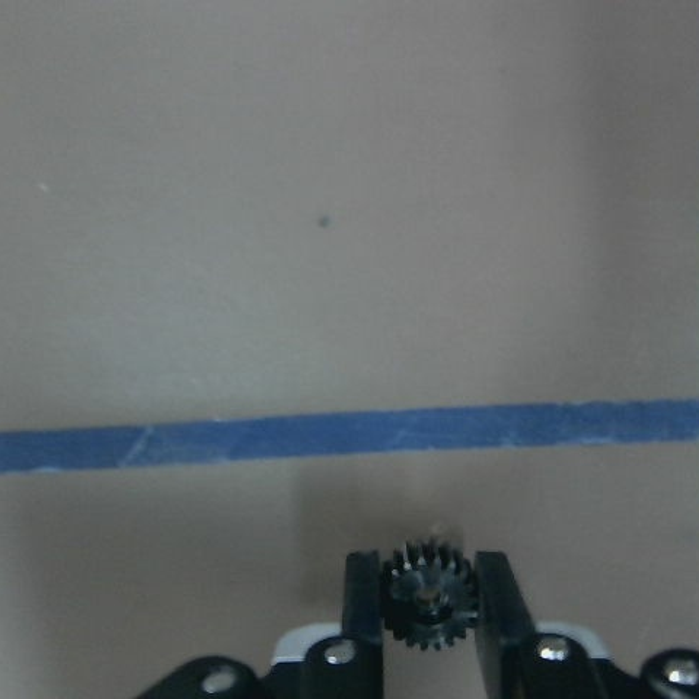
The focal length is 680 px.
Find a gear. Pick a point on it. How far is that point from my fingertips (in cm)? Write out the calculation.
Where the fingertips would meet: pixel (426, 594), depth ≈ 16.0 cm
Gear: pixel (430, 586), depth ≈ 14.3 cm
Ahead = object depth - fingertip depth = 14.3 - 16.0 = -1.7 cm
Right of the fingertips ≈ 0.0 cm
Down from the fingertips ≈ -0.8 cm
Distance = sqrt(ahead^2 + right^2 + down^2) = sqrt((-1.7)^2 + 0.0^2 + (-0.8)^2) = 1.9 cm
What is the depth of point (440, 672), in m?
0.159
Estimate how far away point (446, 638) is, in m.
0.129
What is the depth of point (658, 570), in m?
0.162
